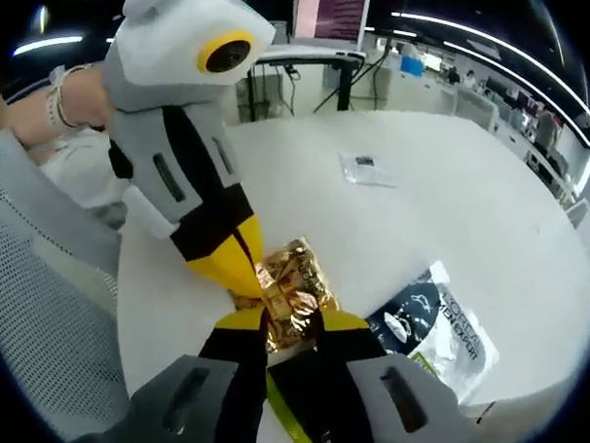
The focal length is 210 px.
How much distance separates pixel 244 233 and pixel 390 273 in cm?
11.1

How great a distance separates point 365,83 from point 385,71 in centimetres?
45.0

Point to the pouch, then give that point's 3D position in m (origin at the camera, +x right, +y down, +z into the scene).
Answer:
(443, 325), at (0.109, 0.077, 0.108)

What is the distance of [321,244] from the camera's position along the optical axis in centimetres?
16.2

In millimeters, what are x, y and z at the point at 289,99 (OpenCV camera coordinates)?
(-49, -1144, 1703)

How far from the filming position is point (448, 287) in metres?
0.13

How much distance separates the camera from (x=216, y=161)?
0.372ft

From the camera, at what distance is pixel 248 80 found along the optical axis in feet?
3.80

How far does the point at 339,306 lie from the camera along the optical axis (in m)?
0.13

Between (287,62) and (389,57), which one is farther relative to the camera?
(389,57)

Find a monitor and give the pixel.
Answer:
(331, 9)

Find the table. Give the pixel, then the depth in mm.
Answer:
[453,208], 195 mm

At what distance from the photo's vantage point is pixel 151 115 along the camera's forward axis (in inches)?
2.93

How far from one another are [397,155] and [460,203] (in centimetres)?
11.7

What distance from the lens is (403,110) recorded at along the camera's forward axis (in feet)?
6.79

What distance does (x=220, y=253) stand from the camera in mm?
98

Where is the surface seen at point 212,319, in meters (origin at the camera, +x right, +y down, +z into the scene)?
(-0.055, 0.066, 0.119)

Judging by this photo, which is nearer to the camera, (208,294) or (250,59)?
(250,59)

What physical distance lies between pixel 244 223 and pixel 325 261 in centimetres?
6.7

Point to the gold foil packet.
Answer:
(292, 281)

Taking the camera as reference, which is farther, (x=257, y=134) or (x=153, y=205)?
(x=257, y=134)

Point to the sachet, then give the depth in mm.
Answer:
(367,169), 234 mm
